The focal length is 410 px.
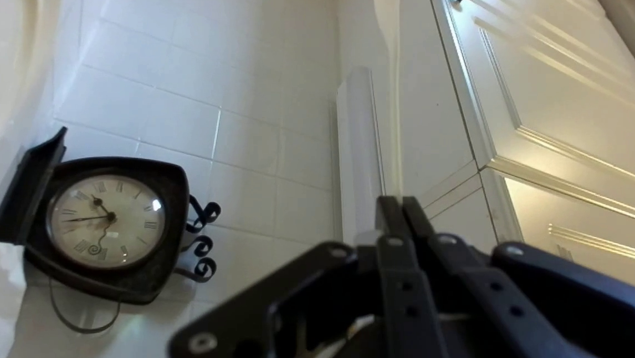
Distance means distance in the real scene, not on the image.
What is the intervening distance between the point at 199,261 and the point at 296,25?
0.65 metres

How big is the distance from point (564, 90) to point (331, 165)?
427 millimetres

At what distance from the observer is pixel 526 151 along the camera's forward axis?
1.689 feet

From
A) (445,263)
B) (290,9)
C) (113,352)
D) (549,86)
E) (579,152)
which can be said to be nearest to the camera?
(445,263)

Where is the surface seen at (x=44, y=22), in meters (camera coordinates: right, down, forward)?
(-0.233, -0.134, 0.351)

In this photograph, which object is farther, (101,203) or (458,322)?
(101,203)

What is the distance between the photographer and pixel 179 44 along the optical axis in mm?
764

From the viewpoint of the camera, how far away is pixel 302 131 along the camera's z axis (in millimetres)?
801

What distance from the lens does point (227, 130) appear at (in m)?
0.72

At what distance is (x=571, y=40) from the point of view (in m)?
0.84

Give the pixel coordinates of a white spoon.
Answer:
(388, 9)

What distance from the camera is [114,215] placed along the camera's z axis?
521 millimetres

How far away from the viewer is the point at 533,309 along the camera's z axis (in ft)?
0.29

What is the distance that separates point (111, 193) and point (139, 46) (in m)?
0.31

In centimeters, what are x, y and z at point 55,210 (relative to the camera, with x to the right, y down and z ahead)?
(-31.1, 3.7, 48.9)

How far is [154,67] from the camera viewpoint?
71.2cm

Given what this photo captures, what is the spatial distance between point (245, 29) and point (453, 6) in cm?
44.0

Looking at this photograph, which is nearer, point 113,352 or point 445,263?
point 445,263
